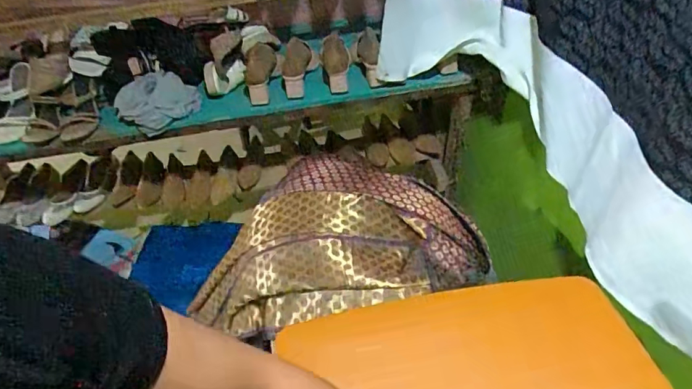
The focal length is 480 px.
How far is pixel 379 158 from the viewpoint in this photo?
5.605 ft

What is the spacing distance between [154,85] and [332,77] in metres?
0.491

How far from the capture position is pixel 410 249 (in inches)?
38.34

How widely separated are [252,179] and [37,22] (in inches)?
30.40

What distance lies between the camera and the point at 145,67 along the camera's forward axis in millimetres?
1310

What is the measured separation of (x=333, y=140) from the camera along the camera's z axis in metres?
1.831

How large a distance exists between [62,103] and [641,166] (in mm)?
1322

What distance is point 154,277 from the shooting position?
1.510 m

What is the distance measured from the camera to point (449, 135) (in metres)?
1.531

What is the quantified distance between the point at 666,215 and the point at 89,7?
1.471m

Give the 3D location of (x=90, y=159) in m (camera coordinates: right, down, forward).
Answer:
(-0.868, -0.119, 1.607)

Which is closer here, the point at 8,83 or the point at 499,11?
the point at 499,11

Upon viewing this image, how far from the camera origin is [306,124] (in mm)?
2028

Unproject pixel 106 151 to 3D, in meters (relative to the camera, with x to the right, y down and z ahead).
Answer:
(-0.659, -0.117, 1.304)

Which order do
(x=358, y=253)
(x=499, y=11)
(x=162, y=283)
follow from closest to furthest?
(x=358, y=253) → (x=499, y=11) → (x=162, y=283)

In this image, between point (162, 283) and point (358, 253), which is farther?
point (162, 283)

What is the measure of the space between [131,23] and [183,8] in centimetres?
14.8

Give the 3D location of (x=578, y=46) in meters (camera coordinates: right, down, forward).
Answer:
(0.432, -0.276, 0.907)

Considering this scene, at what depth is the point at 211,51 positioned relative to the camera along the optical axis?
1243 mm

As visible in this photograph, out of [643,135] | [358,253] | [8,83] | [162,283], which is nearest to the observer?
[643,135]

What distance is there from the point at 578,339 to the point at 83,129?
4.022 feet

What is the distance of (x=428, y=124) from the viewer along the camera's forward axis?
62.59 inches

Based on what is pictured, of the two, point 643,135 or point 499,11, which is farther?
point 499,11
